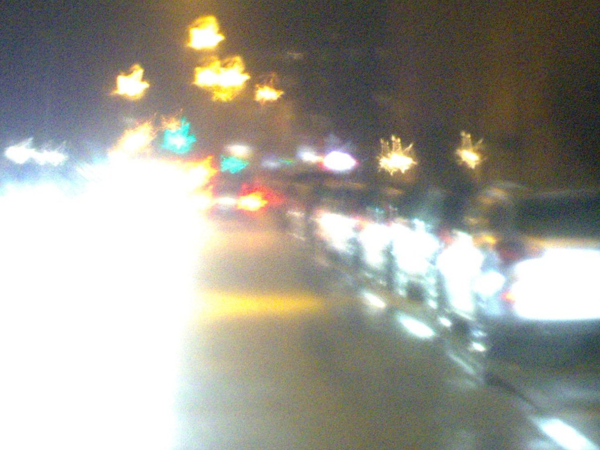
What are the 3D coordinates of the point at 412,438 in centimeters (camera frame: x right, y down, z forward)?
(65, 123, 989)

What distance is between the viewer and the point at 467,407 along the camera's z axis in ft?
37.5

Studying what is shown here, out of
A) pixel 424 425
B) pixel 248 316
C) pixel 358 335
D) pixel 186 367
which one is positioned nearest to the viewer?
pixel 424 425

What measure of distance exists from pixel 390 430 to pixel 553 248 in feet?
11.9

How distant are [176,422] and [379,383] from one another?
253 cm

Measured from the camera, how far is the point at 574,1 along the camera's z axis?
174ft

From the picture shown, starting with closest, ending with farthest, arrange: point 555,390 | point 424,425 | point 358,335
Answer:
point 424,425 → point 555,390 → point 358,335

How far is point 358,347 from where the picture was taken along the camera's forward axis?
51.4ft

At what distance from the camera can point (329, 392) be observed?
12.3 m

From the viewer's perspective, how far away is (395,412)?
36.7ft

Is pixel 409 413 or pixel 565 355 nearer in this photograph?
pixel 409 413

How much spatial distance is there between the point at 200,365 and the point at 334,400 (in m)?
2.45

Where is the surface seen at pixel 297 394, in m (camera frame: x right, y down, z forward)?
(-0.02, 1.20, 12.14)

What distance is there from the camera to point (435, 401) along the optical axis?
11.6 meters

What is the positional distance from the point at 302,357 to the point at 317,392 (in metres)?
2.29

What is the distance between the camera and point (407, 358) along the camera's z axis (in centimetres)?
1445

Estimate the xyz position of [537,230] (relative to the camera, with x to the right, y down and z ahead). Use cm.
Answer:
(190, 5, 1362)

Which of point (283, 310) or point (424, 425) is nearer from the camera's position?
point (424, 425)

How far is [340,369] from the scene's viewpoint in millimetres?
13751

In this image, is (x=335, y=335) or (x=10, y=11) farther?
(x=10, y=11)

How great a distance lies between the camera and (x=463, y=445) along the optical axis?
9.92 metres

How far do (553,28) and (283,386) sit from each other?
4594cm

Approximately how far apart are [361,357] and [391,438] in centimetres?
511
